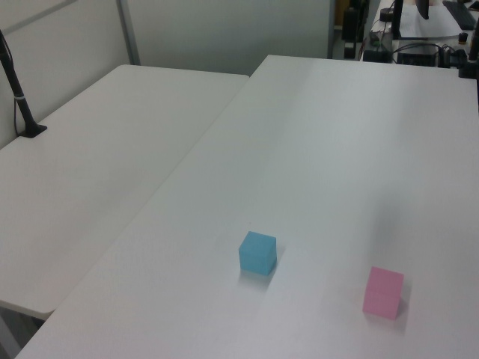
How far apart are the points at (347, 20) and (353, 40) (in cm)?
3.9
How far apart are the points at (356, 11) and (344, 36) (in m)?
0.049
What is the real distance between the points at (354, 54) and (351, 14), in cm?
8.7
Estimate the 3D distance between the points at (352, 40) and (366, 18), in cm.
10.5
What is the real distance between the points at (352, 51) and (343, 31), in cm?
5.4
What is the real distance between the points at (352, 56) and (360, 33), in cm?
9.4
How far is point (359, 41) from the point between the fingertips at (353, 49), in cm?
4.4
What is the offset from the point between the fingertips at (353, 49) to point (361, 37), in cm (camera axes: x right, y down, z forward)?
2.2, -3.2, 2.3
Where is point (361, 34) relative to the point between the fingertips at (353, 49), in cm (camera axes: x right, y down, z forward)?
2.1, -3.8, 1.9
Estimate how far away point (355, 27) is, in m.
0.864
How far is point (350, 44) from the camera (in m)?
0.901
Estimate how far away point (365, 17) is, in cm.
94.3
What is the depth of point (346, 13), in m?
0.858
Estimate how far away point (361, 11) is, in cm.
89.1
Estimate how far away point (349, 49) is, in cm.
90.8
